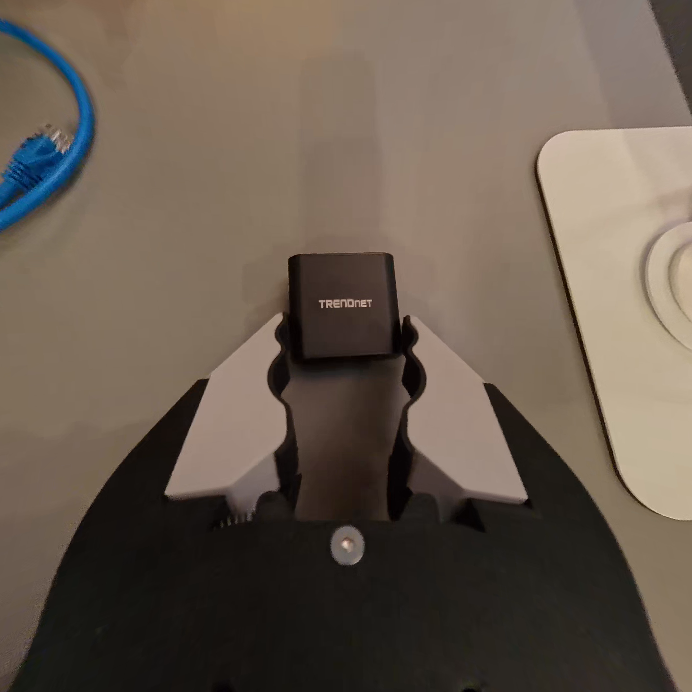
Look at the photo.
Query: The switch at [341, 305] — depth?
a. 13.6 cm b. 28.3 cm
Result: a
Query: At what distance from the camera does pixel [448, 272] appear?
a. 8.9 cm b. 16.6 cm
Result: b
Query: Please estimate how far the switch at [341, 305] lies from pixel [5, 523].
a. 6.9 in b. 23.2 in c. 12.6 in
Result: a
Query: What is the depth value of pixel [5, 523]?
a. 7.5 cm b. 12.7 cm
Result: b
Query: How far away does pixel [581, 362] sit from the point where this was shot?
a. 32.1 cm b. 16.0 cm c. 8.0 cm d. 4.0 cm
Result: b
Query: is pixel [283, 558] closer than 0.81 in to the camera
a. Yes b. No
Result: b
